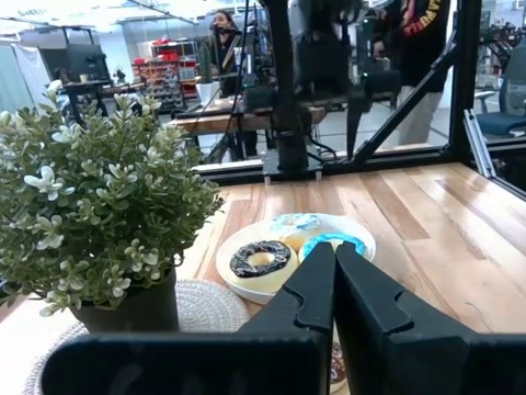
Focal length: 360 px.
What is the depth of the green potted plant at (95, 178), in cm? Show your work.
Actual size ≈ 14.9 cm
Endpoints: (47, 312), (125, 96)
Size in pixels = sqrt((125 - 47)^2 + (312 - 96)^2) = 230 px
Distance from the camera = focal length * actual size / size in pixels = 360 * 14.9 / 230 = 23.3 cm
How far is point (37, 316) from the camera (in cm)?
39.6
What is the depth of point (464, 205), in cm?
57.0
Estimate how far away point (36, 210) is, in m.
0.214
